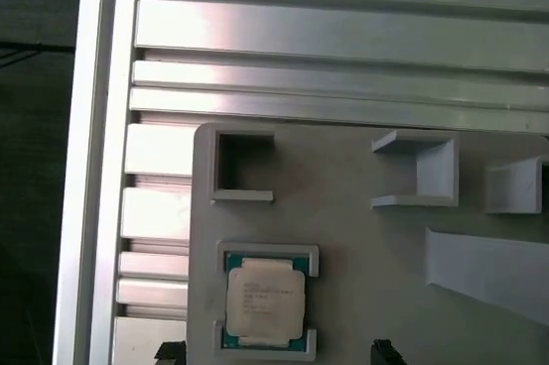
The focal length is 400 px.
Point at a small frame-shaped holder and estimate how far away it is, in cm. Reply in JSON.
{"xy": [422, 156], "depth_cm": 22.7}
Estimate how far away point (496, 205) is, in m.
0.226
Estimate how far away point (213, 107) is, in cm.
24.4
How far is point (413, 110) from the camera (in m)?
0.244
